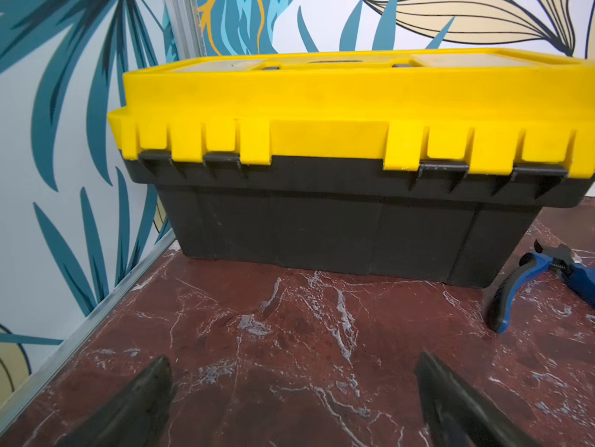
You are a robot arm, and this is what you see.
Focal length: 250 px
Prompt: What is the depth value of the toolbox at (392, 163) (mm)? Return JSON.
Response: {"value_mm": 164}

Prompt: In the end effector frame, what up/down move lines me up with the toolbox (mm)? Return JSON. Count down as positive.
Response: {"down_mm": -46}

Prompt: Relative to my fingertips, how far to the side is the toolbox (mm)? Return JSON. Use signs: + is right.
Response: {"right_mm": 65}

